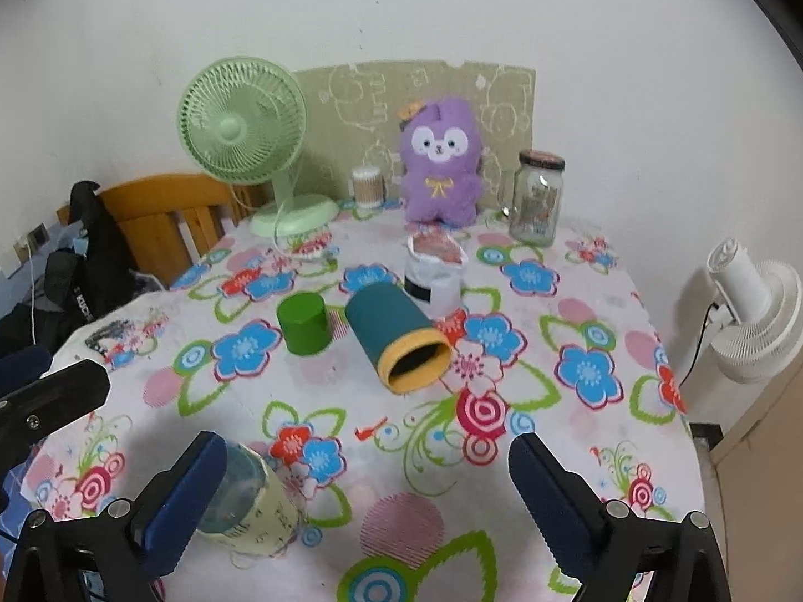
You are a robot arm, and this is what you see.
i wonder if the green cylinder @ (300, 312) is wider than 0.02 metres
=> Yes.
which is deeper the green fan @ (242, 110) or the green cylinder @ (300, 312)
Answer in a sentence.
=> As for the green fan @ (242, 110) and the green cylinder @ (300, 312), the farther away is the green fan.
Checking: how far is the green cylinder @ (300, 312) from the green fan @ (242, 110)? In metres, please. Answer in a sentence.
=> As the crow flies, the green cylinder @ (300, 312) to the green fan @ (242, 110) is 0.318 metres.
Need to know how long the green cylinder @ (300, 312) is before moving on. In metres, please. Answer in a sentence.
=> The longest side of the green cylinder @ (300, 312) is approximately 0.065 metres.
